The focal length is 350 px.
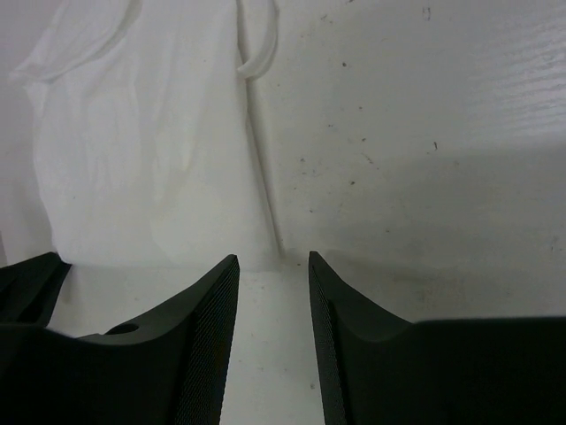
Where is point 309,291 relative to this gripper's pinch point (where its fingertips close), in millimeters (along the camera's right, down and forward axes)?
(17, 17, 18)

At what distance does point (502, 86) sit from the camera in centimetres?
10.4

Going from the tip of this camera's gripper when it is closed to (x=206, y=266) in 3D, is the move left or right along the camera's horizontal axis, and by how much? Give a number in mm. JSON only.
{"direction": "left", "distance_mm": 44}

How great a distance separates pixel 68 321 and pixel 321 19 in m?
0.461

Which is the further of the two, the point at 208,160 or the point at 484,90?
the point at 208,160

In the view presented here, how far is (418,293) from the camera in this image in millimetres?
131

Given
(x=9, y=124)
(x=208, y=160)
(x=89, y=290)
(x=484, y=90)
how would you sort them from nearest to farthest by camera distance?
1. (x=484, y=90)
2. (x=208, y=160)
3. (x=89, y=290)
4. (x=9, y=124)

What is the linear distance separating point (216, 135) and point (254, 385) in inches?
5.79

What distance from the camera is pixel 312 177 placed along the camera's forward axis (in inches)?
6.08

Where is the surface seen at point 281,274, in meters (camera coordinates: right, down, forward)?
(-0.001, 0.030, 0.176)

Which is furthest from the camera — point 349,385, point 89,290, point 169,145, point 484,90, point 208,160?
point 89,290

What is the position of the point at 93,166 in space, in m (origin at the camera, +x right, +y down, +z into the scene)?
(-0.169, -0.044, 0.305)

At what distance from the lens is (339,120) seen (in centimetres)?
14.1

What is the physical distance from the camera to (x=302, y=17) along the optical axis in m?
0.144

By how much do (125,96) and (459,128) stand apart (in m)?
0.227

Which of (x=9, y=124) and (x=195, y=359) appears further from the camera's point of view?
(x=9, y=124)

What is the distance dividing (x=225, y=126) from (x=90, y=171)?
0.190 m

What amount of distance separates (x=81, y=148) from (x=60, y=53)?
0.286 feet

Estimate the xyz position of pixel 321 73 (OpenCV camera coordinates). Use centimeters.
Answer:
(1.5, -5.8, 14.3)

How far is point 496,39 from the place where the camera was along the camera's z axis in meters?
0.103

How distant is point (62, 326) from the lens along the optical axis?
0.452 metres

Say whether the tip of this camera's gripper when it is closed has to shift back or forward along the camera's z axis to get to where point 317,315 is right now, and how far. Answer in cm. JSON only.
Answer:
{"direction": "back", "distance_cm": 3.3}

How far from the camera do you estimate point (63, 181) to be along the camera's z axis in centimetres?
36.1

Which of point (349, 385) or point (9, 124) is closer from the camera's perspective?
point (349, 385)

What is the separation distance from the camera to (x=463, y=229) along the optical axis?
118 mm

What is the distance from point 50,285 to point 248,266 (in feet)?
0.959

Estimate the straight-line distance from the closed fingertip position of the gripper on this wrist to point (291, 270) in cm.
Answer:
2.5
